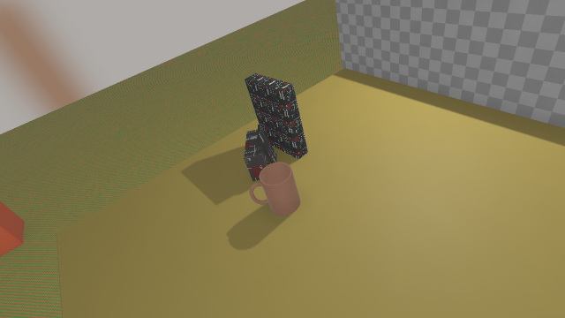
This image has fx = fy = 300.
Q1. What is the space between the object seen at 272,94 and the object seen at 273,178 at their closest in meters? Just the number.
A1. 0.130

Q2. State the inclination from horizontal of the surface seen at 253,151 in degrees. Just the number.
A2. 0

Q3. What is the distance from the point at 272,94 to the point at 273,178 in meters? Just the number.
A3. 0.224

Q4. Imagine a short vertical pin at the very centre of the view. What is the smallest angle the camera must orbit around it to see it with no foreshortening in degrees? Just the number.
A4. 38

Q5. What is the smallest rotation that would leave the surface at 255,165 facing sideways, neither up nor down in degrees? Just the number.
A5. 0

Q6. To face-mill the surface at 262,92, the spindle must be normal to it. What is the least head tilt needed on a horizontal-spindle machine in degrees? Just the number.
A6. 0

